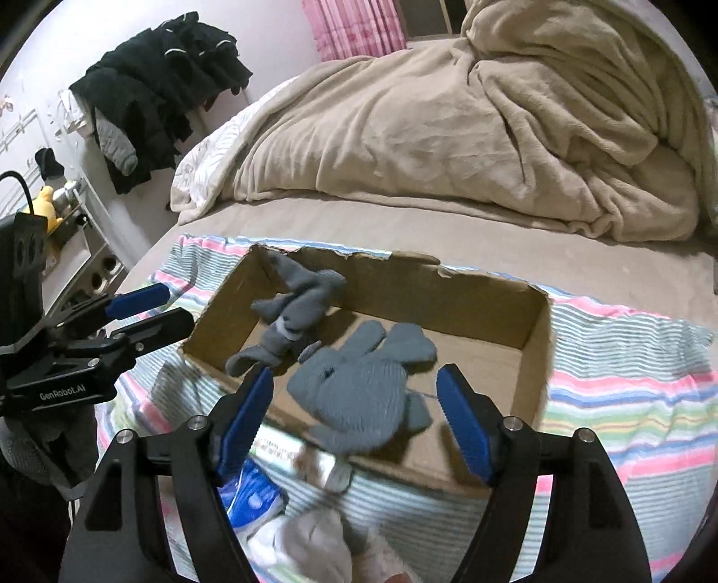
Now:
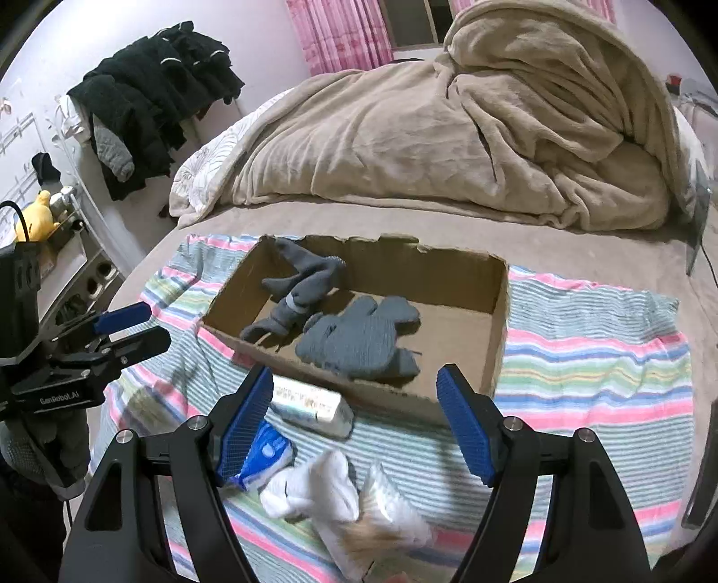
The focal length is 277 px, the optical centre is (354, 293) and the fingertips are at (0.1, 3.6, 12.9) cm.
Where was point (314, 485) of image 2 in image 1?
[304, 543]
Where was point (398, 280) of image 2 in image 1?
[412, 305]
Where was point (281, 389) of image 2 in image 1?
[266, 442]
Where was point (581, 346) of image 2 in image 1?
[615, 388]
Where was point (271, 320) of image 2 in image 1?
[260, 348]
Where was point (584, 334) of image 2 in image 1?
[618, 372]
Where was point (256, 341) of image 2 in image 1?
[242, 374]
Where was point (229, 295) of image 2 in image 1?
[214, 315]
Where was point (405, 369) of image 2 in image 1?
[415, 421]
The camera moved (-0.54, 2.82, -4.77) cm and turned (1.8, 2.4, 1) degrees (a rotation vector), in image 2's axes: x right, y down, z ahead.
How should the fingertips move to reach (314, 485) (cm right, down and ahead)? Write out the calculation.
Same point in image 1: (304, 543)
Lens distortion: too large to triangulate
Depth ~ 14.9 cm
Right of the camera ~ -2.7 cm
Down from the camera ~ 12.6 cm
From the fingertips = (right, down, depth) - fingertips = (-2.7, 12.6, 14.9) - (0.1, 3.6, 12.9) = (-2.8, 9.0, 2.0) cm
If I closed now, would that point be between the fingertips? no
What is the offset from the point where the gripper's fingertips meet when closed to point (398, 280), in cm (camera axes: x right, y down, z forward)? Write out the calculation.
Same point in image 1: (412, 305)
Lens distortion: small
Corrected for the turn = (412, 305) rotated by (-1.8, -2.4, -1) degrees = (400, 313)
Parallax in y = 313 - 280 = 33 px
Pixels from centre = 313 - 293 = 20 px
Depth = (focal length * move down - pixels from centre * move ahead) / parallax = (277 * 2.82 - 20 * (-4.77)) / 33 = (781.14 - (-95.4)) / 33 = 876.54 / 33 = 26.6 cm
Right of the camera = (x - centre x) * depth / focal length = (398 - 354) * 26.6 / 277 = 4.2 cm
Down from the camera = (y - centre y) * depth / focal length = (280 - 293) * 26.6 / 277 = -1.2 cm
From the fingertips = (right, down, depth) - fingertips = (4.2, -1.2, 26.6) - (0.1, 3.6, 12.9) = (4.1, -4.8, 13.7) cm
If I closed now, would that point be between the fingertips? no
